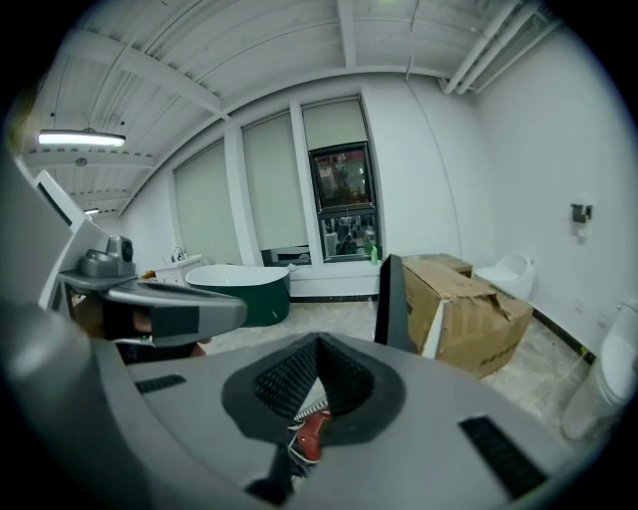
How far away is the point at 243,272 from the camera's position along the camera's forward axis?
1.713 m

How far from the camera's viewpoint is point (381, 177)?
4.537 feet

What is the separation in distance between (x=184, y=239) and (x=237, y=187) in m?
1.650

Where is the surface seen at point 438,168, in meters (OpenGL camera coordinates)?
(1.259, 0.941, -1.226)

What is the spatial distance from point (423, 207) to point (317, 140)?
146.2 cm

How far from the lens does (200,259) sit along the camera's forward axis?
2.047 metres

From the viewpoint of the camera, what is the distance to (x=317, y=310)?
169.2 cm

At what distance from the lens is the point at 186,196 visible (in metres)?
2.040

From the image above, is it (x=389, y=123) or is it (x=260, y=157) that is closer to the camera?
(x=389, y=123)

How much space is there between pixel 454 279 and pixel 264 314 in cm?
157.1

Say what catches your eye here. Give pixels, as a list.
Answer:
- ribbed white ceiling [249, 40]
- white toilet [508, 270]

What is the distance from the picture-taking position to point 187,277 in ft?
4.485

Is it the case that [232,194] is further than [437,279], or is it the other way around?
[232,194]

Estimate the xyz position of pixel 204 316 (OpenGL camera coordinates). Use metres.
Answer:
(-0.080, -0.041, -0.085)

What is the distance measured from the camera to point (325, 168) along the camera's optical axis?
1.739 m

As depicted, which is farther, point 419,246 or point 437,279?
point 419,246

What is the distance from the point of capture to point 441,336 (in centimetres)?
48.2

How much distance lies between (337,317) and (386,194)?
1377 mm
